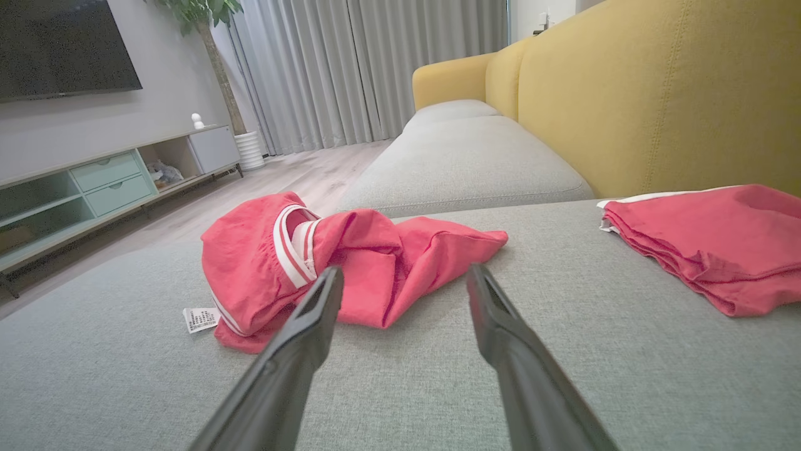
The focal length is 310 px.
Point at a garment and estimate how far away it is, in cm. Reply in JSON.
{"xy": [271, 245], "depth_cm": 26.0}
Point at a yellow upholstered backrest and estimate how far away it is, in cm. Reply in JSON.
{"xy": [660, 93], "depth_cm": 46.4}
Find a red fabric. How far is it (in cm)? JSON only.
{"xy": [718, 235], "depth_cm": 23.9}
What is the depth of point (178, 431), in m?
0.196
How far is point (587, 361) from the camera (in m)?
0.192
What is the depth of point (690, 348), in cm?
18.7
